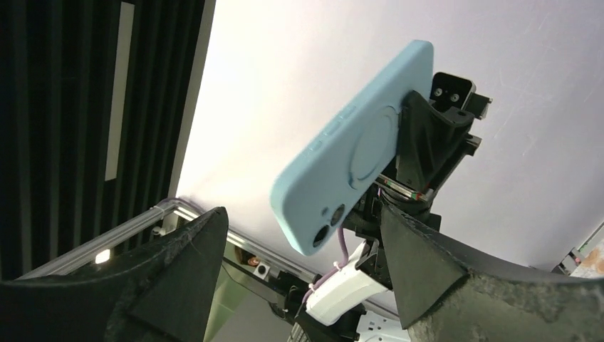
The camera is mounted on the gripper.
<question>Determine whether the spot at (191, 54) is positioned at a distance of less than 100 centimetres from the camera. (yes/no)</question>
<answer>no</answer>
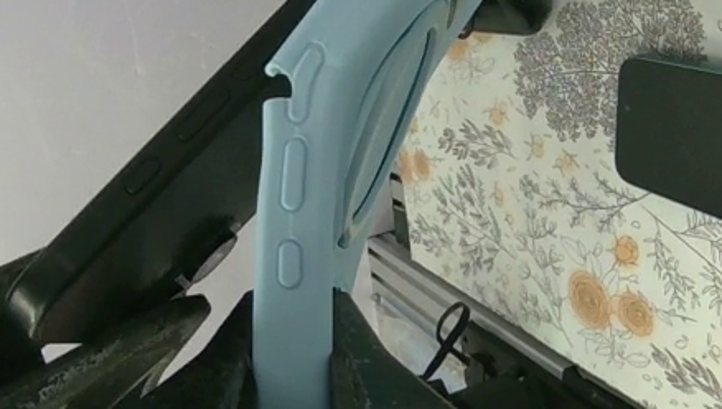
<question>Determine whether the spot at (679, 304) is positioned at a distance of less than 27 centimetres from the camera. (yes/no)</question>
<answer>no</answer>
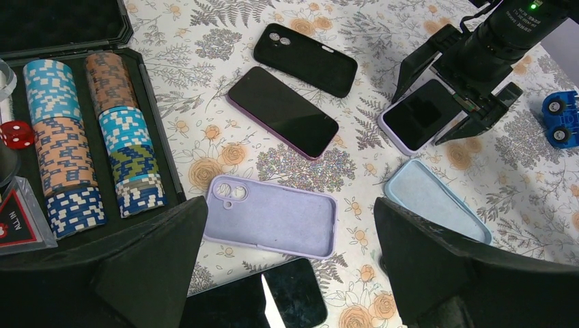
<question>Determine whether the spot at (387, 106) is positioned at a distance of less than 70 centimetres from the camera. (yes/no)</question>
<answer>yes</answer>
